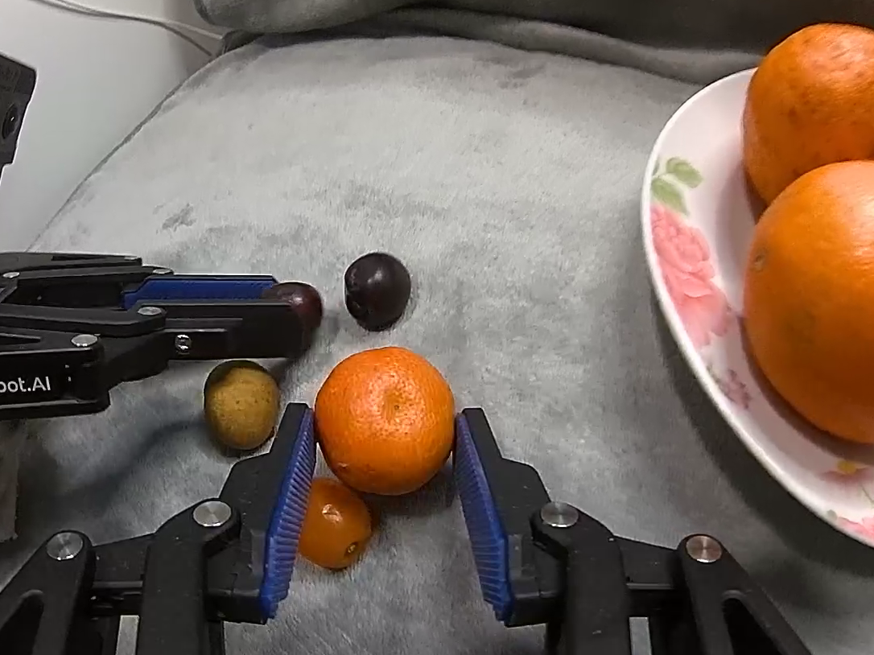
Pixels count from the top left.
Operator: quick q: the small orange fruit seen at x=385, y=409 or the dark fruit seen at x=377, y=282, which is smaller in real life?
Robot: the dark fruit
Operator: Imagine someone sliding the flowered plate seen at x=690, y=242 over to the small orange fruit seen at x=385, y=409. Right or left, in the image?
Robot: left
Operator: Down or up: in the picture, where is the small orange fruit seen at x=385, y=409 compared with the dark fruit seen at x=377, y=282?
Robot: down
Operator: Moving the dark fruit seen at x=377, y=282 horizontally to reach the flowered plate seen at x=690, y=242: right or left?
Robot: right
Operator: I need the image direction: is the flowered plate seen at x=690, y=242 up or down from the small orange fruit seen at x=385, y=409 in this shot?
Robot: up
